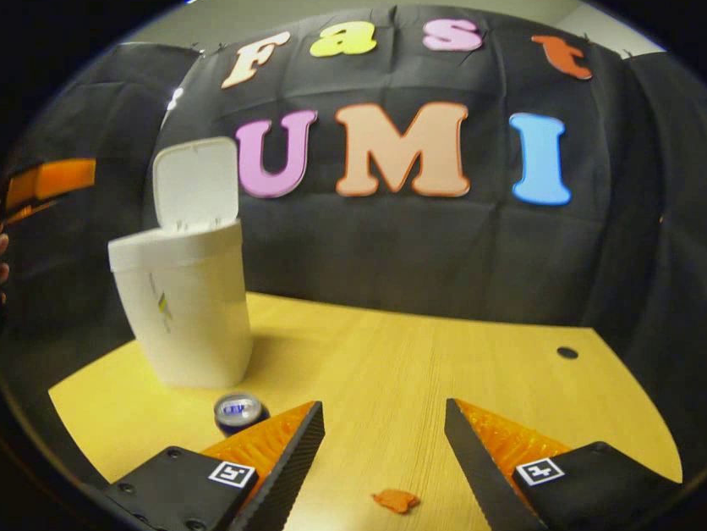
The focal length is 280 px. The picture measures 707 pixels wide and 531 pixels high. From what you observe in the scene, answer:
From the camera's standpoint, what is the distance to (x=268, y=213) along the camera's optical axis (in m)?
0.82

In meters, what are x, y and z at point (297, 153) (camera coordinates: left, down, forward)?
(0.170, -0.379, 0.756)

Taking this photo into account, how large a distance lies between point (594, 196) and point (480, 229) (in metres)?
0.37

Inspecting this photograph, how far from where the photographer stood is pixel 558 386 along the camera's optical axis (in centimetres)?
34.0

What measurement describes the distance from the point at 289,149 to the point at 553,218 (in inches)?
29.98

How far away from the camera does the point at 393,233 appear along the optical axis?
0.72 meters

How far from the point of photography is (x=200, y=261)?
32.9 cm

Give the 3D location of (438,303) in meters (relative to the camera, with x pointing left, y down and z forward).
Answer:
(-0.228, 0.112, 0.715)

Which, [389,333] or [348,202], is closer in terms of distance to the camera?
[389,333]

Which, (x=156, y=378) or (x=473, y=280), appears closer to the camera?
(x=156, y=378)

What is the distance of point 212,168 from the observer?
0.50 m

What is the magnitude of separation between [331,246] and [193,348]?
50.2cm

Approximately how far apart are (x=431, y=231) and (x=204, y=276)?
542 mm

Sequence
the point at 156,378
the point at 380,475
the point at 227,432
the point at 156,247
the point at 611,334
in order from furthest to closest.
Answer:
the point at 611,334 > the point at 156,378 > the point at 156,247 > the point at 380,475 > the point at 227,432

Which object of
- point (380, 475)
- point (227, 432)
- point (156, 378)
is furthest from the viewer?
point (156, 378)

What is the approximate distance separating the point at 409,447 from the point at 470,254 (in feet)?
1.79

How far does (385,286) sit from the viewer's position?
752mm

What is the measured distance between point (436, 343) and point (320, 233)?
45.9 cm

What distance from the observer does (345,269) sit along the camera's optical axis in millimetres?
779

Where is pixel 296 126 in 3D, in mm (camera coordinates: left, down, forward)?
(180, -484, 741)

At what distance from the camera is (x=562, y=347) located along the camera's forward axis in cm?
46.7

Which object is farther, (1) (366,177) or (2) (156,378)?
(1) (366,177)

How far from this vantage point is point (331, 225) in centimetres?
76.6
